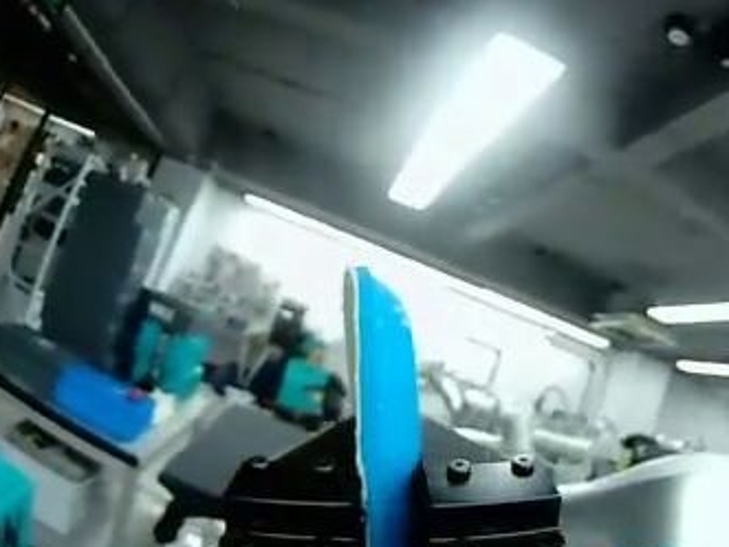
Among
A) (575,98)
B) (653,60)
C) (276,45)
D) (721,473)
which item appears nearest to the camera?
(721,473)

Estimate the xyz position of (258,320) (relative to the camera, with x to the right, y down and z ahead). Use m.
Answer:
(-1.075, 0.485, 4.648)

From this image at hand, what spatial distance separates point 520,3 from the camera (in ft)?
6.362

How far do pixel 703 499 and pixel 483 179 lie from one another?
11.815ft

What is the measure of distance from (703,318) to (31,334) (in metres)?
4.881

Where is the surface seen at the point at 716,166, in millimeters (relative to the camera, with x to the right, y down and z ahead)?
(2301, -680, 2354)

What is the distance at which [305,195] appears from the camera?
4.670 meters

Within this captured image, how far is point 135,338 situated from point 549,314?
403.1cm

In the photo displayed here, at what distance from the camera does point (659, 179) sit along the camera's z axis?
235.5cm

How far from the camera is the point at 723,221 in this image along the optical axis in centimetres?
237.0

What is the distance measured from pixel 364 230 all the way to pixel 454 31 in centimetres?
256.4

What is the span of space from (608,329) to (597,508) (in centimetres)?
512.0

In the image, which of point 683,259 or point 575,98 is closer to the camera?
point 575,98

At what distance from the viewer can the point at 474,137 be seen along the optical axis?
208.6 centimetres

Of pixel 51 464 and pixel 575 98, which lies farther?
pixel 575 98

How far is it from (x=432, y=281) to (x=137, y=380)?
347.9 cm

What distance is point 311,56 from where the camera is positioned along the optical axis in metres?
2.969

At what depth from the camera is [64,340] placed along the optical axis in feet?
6.144

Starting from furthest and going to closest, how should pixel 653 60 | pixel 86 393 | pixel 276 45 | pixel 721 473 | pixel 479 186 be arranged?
pixel 479 186 > pixel 276 45 > pixel 653 60 > pixel 86 393 > pixel 721 473

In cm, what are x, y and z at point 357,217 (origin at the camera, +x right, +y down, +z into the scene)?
(-6.7, -56.5, 468.2)

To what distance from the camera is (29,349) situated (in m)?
1.580

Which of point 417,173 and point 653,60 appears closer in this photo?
point 653,60

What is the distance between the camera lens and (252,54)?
3.207 meters
